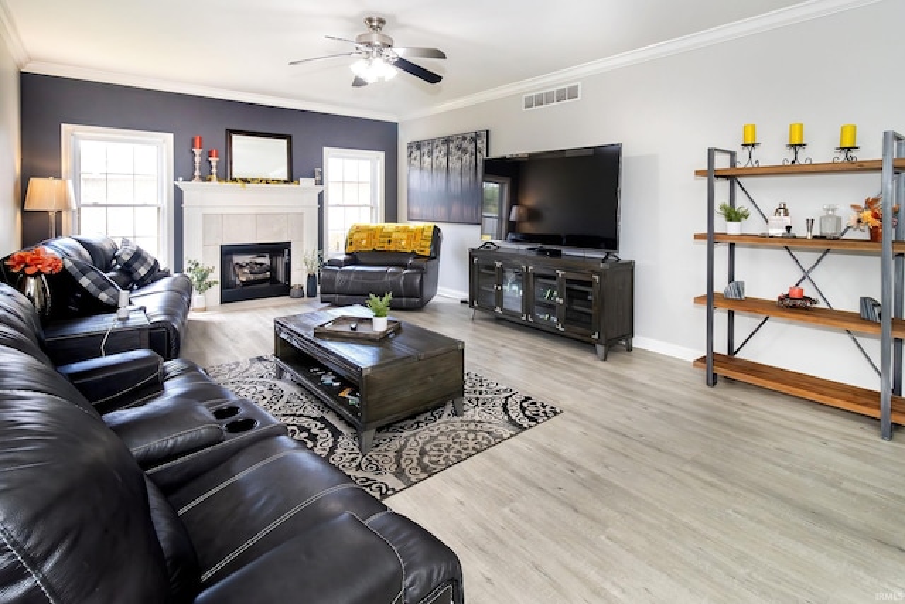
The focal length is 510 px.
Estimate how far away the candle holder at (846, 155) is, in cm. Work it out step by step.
Endpoints: (832, 158), (857, 158)
Actual size ~ 16.5 cm
Apparent size = 857 - 832 = 25 px
Depth = focal length * actual size / apparent size = 510 * 16.5 / 25 = 336.6 cm
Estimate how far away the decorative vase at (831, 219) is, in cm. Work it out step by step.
Endpoints: (830, 204), (830, 238)
Actual size ~ 21.7 cm
Apparent size = 238 - 204 = 34 px
Depth = focal length * actual size / apparent size = 510 * 21.7 / 34 = 325.5 cm
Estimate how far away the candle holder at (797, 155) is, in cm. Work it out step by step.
Endpoints: (782, 159), (811, 159)
Actual size ~ 20.4 cm
Apparent size = 811 - 782 = 29 px
Depth = focal length * actual size / apparent size = 510 * 20.4 / 29 = 358.8 cm
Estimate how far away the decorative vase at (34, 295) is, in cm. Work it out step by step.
Endpoints: (19, 274), (49, 315)
Actual size ~ 32.0 cm
Apparent size = sqrt((49 - 19)**2 + (315 - 274)**2) = 51 px
Depth = focal length * actual size / apparent size = 510 * 32.0 / 51 = 320.0 cm
